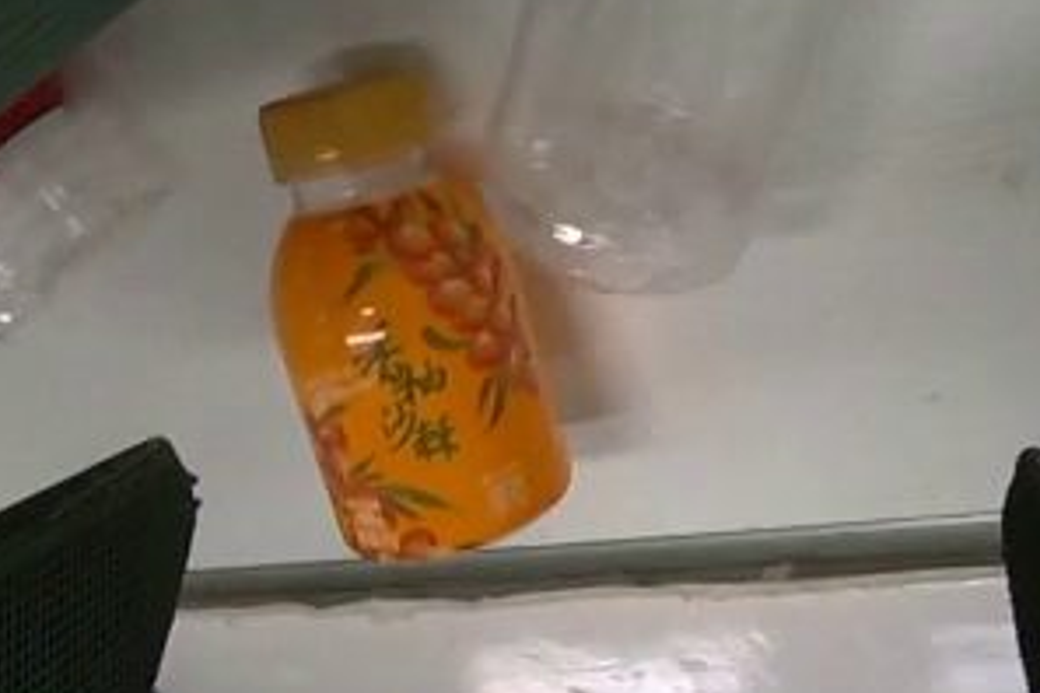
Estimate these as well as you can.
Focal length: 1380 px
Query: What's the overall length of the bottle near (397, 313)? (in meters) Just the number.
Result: 0.117
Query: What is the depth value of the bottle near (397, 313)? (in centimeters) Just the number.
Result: 33.0
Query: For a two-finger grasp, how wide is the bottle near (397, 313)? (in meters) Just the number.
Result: 0.061
